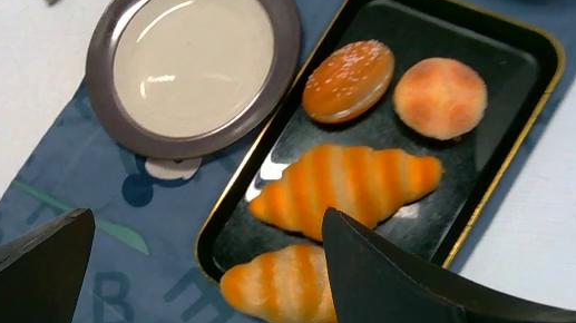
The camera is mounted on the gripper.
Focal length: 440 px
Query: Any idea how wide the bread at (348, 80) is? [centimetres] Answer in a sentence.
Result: Width-wise, the bread at (348, 80) comes in at 5.5 centimetres.
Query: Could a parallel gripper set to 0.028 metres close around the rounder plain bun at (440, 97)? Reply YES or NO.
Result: NO
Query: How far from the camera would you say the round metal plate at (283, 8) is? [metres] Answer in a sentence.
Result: The round metal plate at (283, 8) is at a depth of 0.410 metres.
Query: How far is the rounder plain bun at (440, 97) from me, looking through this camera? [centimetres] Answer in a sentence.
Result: From where the picture was taken, the rounder plain bun at (440, 97) is about 33.6 centimetres away.
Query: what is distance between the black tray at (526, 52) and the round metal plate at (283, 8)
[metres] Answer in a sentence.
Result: The vector from the black tray at (526, 52) to the round metal plate at (283, 8) has a length of 0.210 metres.
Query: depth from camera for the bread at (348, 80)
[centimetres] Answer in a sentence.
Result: Looking through the camera, the bread at (348, 80) is about 35.3 centimetres away.
